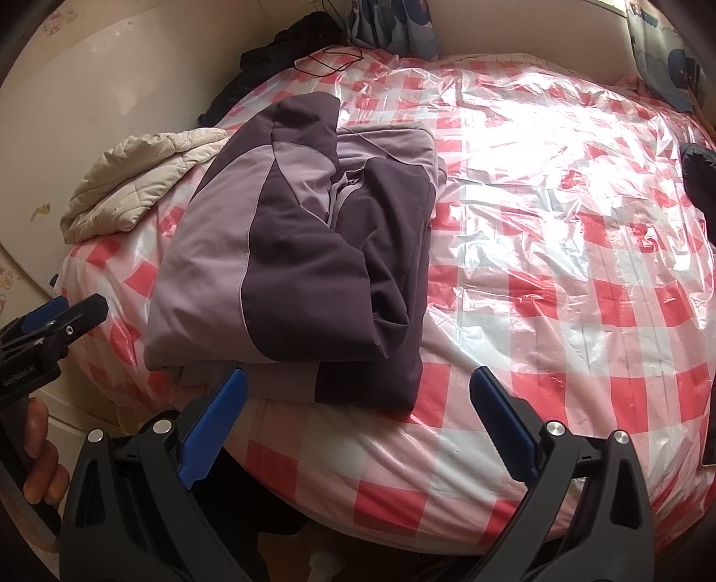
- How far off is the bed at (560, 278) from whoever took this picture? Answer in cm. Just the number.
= 22.6
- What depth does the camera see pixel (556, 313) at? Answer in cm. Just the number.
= 20.9
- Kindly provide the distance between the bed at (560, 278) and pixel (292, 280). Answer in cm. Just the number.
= 25.6
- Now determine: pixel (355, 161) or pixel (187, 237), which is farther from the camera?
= pixel (355, 161)
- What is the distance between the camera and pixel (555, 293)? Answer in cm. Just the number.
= 21.9
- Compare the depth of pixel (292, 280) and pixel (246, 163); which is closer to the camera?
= pixel (292, 280)
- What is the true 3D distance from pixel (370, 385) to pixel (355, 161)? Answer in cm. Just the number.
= 20.5
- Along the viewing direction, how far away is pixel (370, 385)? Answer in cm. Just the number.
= 18.6
